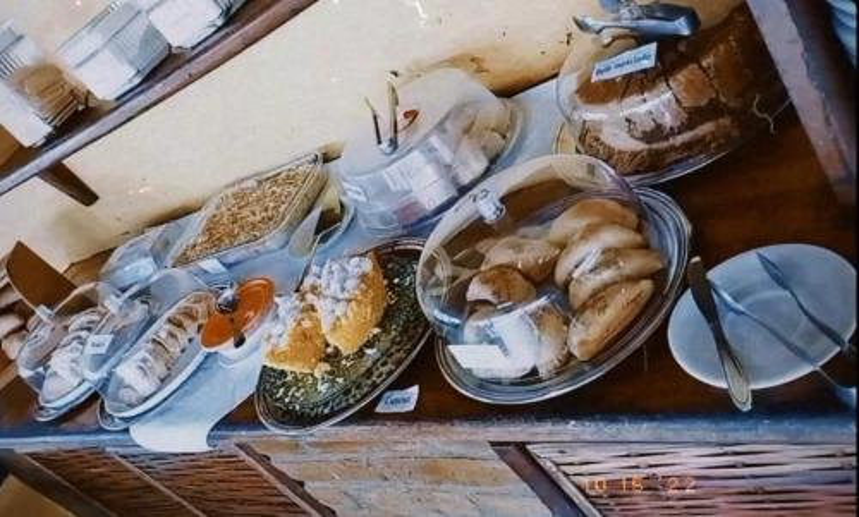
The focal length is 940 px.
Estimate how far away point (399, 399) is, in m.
1.252
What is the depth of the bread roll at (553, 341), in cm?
111.0
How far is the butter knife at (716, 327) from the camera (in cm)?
95.6
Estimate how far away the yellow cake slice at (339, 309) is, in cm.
135.0
